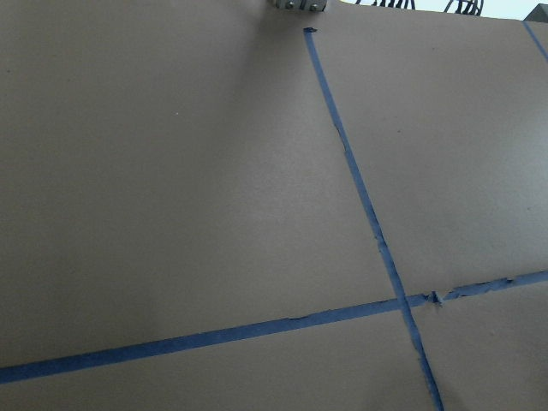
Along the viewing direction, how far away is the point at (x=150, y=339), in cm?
Around 28.5 centimetres.
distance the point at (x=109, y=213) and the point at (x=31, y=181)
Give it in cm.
approx 6.6 centimetres
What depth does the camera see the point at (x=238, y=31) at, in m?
Estimated at 0.438 metres.
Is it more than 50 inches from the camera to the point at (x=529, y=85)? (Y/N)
N
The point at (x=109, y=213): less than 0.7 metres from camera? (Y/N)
Y
